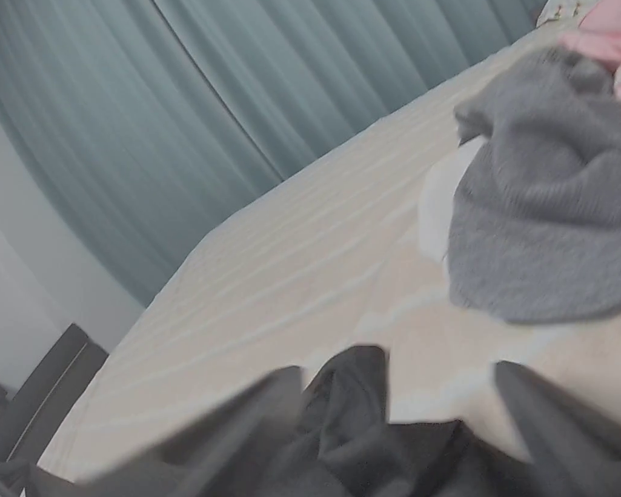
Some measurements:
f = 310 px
<question>Quick sanity check: pixel <291, 283> more than 70 cm out from the camera?</question>
<answer>no</answer>
<question>If I'm looking through this camera, how far away is pixel <166, 182>? In centimetres, please. Round it.</question>
<answer>169</answer>
<question>Estimate the camera's range to pixel <534, 337>. In centimetres, please. Round it.</question>
<answer>13</answer>
<question>How far off is pixel <419, 254> from whoever took this picture? In centimetres, please. Round it.</question>
<answer>25</answer>
<question>Which is nearer in depth, pixel <219, 285> or pixel <348, 260>?</question>
<answer>pixel <348, 260></answer>
<question>How far are pixel <182, 209> and pixel <348, 260> from each other? In centimetres, please. Round it.</question>
<answer>163</answer>
